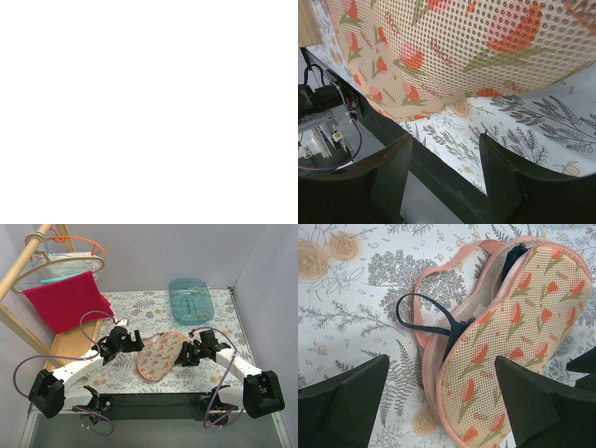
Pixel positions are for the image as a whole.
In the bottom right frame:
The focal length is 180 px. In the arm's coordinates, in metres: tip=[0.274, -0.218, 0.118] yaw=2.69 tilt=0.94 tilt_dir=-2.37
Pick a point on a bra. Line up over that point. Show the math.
Bra: at (513, 255)
Where the gripper would land: (410, 350)
Gap right in the image: about 0.121 m
Gap up in the image: about 0.123 m
Image right, in the arm's axes = (cos(yaw), sin(yaw)) = (cos(2.69), sin(2.69)) = (-0.900, 0.436)
Image up, in the arm's axes = (-sin(yaw), cos(yaw)) = (-0.436, -0.900)
Move = gap right * image right + gap up * image up = 0.121 * (-0.900, 0.436) + 0.123 * (-0.436, -0.900) = (-0.163, -0.058) m
Goal = tip + move = (0.274, -0.218) + (-0.163, -0.058) = (0.111, -0.276) m
Length of the move = sqrt((-0.163)^2 + (-0.058)^2) = 0.173 m
Lined up to begin with (within 0.02 m)? 0.173 >= 0.02, so no
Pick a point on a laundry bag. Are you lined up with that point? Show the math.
Laundry bag: at (517, 331)
Where the gripper would land: (410, 350)
Gap right in the image: about 0.128 m
Gap up in the image: about 0.025 m
Image right, in the arm's axes = (cos(yaw), sin(yaw)) = (cos(2.69), sin(2.69)) = (-0.900, 0.436)
Image up, in the arm's axes = (-sin(yaw), cos(yaw)) = (-0.436, -0.900)
Move = gap right * image right + gap up * image up = 0.128 * (-0.900, 0.436) + 0.025 * (-0.436, -0.900) = (-0.126, 0.033) m
Goal = tip + move = (0.274, -0.218) + (-0.126, 0.033) = (0.148, -0.185) m
Length of the move = sqrt((-0.126)^2 + 0.033^2) = 0.130 m
Lined up (within 0.02 m)? 0.130 >= 0.02, so no
